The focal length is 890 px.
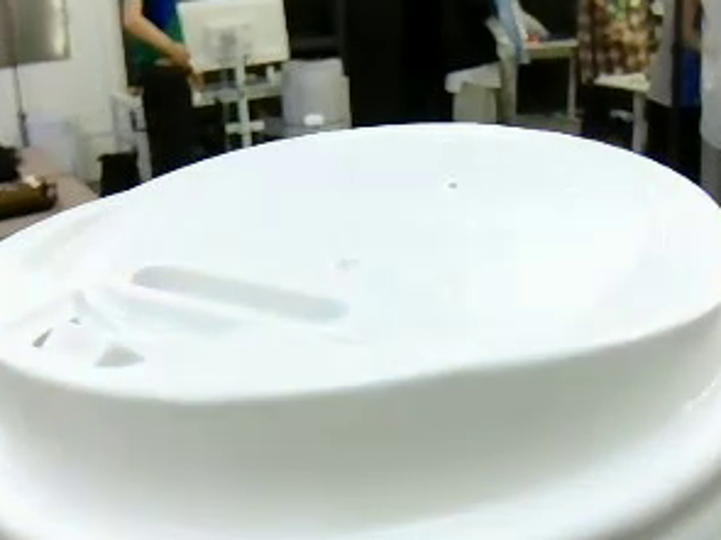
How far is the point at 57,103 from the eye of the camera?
607.5 centimetres

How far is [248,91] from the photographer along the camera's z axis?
5331 millimetres

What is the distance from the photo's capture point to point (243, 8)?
5014mm

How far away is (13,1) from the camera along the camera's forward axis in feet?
18.908

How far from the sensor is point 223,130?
515.3 cm

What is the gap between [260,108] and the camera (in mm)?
5461

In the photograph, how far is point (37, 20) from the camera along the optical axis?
5880mm

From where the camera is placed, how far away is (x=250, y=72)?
5.412 metres

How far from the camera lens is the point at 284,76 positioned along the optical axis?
16.244ft
